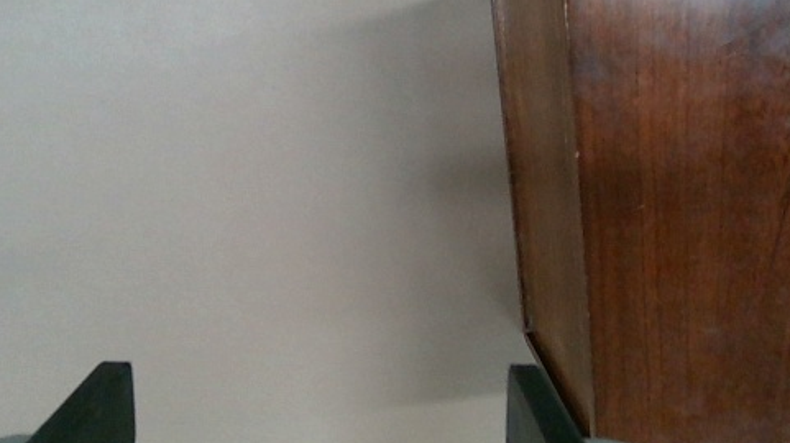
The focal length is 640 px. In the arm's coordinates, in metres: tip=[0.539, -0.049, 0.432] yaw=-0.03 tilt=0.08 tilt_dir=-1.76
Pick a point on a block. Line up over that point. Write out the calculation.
Block: at (692, 86)
Spot straight below the gripper: (355, 144)
Offset right in the picture ≈ 0.204 m
Offset up in the picture ≈ 0.063 m
Picture right, in the arm's axes = (cos(yaw), sin(yaw)) = (cos(-0.03), sin(-0.03)) = (1.000, -0.030)
Picture up, in the arm's axes = (-sin(yaw), cos(yaw)) = (0.030, 1.000)
Move = offset right × picture right + offset up × picture up = 0.204 × (1.000, -0.030) + 0.063 × (0.030, 1.000) = (0.206, 0.057) m
New position = tip + move = (0.539, -0.049) + (0.206, 0.057) = (0.745, 0.008) m
Length of the move = √(0.206² + 0.057²) = 0.214 m
Already lined up (within 0.02 m)? 0.214 ≥ 0.02, so no
